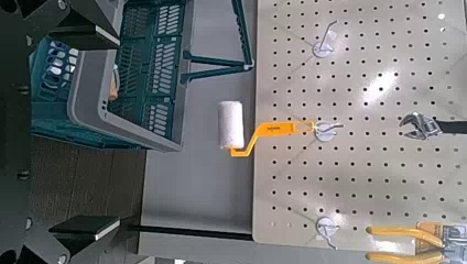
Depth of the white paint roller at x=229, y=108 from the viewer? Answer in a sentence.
Along the camera's viewing axis, the white paint roller at x=229, y=108 is 0.386 m out.
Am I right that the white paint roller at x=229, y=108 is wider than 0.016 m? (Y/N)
Y.
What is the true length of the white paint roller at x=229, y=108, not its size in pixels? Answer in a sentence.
The physical length of the white paint roller at x=229, y=108 comes to roughly 0.075 m.
